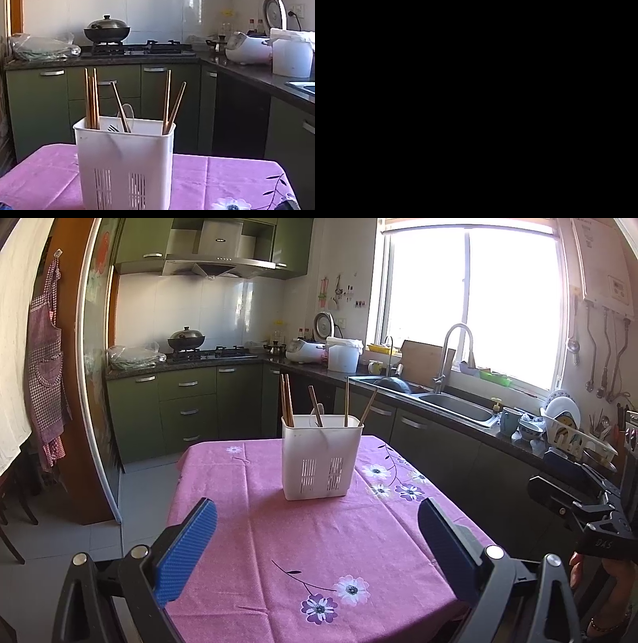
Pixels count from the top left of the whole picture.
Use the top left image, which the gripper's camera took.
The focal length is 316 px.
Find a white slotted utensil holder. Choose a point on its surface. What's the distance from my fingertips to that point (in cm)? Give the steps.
Where the fingertips would meet: at (142, 207), depth ≈ 12.9 cm
White slotted utensil holder: at (124, 175), depth ≈ 45.6 cm
Ahead = object depth − fingertip depth = 45.6 − 12.9 = 32.7 cm
Right of the fingertips ≈ -2.3 cm
Down from the fingertips ≈ 4.3 cm
Total distance = √(ahead² + right² + down²) = √(32.7² + (-2.3)² + 4.3²) = 33.1 cm
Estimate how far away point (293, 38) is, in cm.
129.8
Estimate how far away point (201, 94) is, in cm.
207.4
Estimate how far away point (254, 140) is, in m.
1.357
